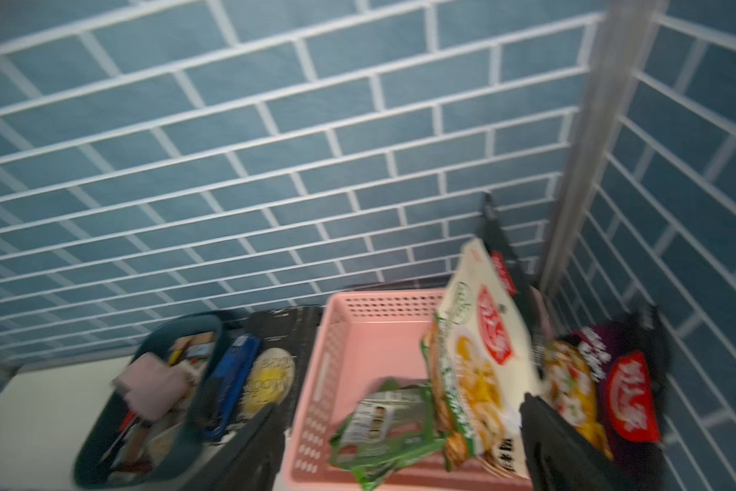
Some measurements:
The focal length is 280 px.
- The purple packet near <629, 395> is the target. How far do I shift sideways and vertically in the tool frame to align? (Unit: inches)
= 8.6 to the right, then 5.6 down
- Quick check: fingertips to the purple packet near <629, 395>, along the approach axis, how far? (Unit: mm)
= 118
